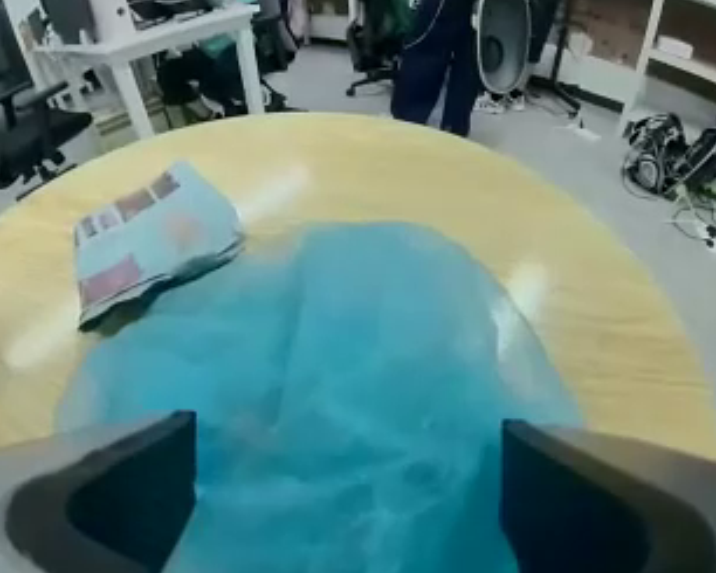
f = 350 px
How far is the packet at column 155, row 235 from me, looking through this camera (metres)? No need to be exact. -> around 0.2 m
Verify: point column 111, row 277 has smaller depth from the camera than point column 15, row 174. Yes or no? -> yes
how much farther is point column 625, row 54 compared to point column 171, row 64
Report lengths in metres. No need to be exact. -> around 0.6 m
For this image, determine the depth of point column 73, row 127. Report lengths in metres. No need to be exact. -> around 1.2 m
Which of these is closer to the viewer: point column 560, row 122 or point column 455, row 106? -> point column 455, row 106
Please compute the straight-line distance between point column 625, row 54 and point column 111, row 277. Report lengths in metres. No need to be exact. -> around 3.3 m
